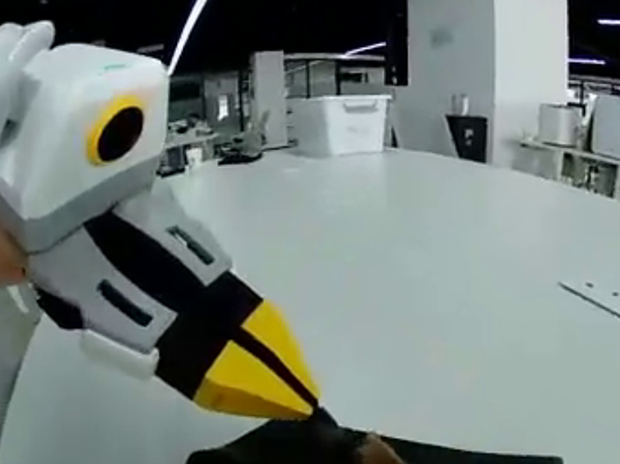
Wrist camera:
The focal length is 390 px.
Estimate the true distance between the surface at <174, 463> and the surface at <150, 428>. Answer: Just about 0.039 m.
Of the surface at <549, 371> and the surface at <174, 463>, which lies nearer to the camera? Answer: The surface at <174, 463> is in front.
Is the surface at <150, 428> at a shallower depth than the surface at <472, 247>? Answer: Yes
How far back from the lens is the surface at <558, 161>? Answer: Maybe 2.503 m.
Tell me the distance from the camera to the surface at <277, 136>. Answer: 5.534 m.
